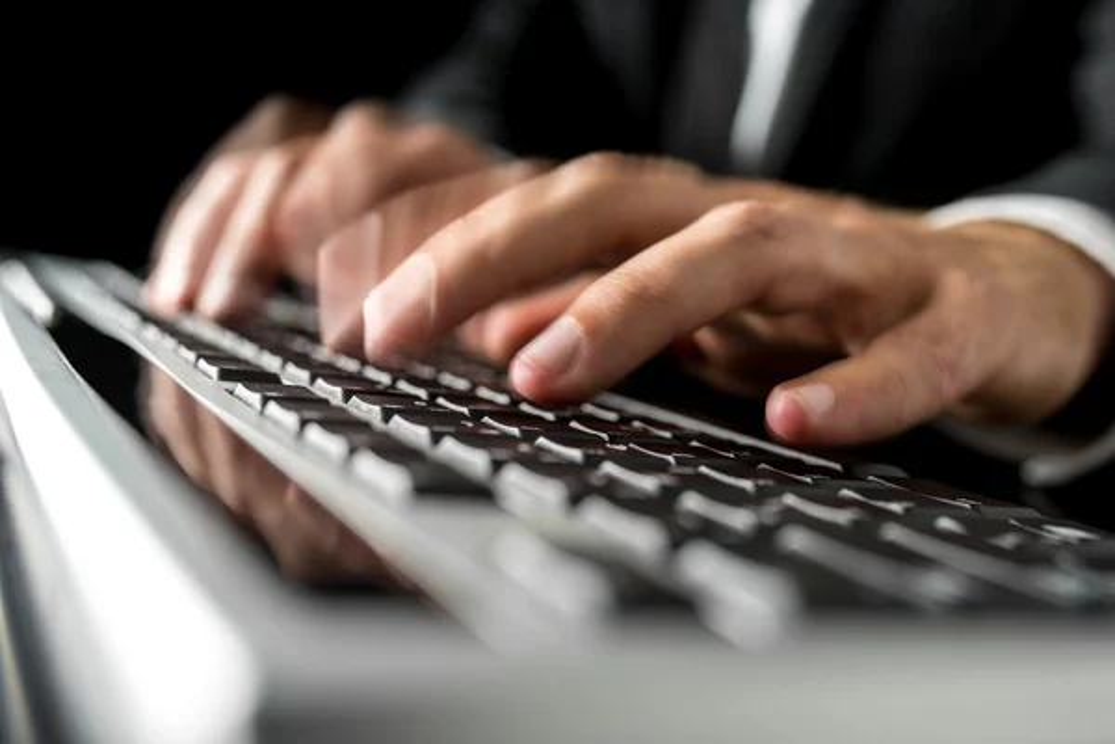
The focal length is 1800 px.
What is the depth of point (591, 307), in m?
0.39
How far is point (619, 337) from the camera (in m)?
0.38
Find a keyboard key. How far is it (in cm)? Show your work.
Location: (409, 477)
Endpoints: (350, 464), (487, 491)
Size in pixels = sqrt((487 - 350)^2 + (491 - 464)^2) = 140 px
Actual size ≈ 2.0 cm
Depth = focal length * actual size / size in pixels = 1800 * 2.0 / 140 = 25.7 cm
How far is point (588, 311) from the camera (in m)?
0.39
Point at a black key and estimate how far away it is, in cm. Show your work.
Location: (991, 562)
Endpoints: (881, 527), (1089, 597)
Size in pixels = sqrt((1089 - 881)^2 + (597 - 527)^2) = 219 px
Actual size ≈ 3.2 cm
Depth = focal length * actual size / size in pixels = 1800 * 3.2 / 219 = 26.3 cm
